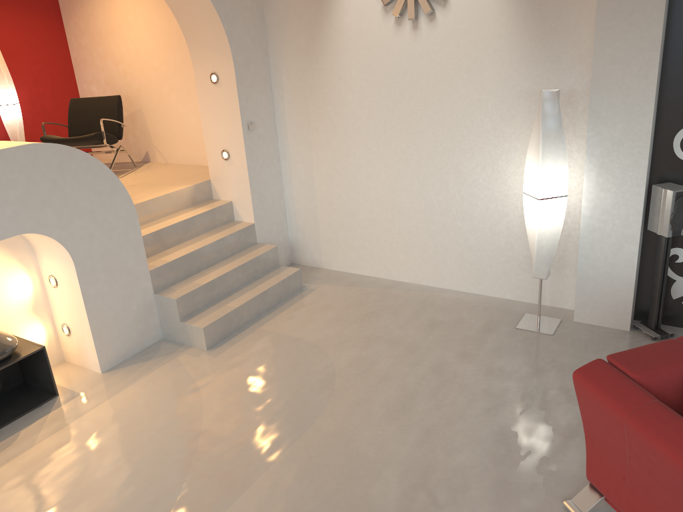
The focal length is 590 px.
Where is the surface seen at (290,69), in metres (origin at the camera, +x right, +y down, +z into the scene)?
(-0.47, -1.73, 5.48)

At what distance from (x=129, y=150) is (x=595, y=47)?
528 centimetres

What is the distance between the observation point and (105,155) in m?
7.35

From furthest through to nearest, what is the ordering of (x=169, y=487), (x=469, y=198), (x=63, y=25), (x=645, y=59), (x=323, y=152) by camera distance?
(x=63, y=25) → (x=323, y=152) → (x=469, y=198) → (x=645, y=59) → (x=169, y=487)

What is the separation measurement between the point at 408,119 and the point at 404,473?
9.78 ft

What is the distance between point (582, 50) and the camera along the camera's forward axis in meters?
4.15

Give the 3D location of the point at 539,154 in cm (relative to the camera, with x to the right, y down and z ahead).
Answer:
(136, -70, 406)

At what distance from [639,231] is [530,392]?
142cm

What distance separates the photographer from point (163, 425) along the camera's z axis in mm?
3757

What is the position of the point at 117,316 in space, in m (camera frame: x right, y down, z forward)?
(-1.70, 0.46, 4.48)

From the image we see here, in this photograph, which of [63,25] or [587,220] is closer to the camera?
[587,220]

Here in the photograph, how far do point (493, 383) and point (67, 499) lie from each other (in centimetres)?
264

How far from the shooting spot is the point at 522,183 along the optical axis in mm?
4689

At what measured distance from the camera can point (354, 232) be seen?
5724 millimetres

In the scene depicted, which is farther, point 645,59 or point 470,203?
point 470,203

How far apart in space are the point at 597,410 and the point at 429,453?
41.0 inches

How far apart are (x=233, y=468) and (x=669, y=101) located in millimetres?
3646

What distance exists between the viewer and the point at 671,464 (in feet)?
7.39

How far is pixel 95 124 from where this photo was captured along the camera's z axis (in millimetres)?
6430

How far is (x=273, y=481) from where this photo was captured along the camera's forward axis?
10.5 ft

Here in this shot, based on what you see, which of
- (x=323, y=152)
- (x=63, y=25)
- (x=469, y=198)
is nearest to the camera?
(x=469, y=198)

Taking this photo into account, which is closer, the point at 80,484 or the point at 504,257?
the point at 80,484

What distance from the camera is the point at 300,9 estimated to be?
17.1 ft
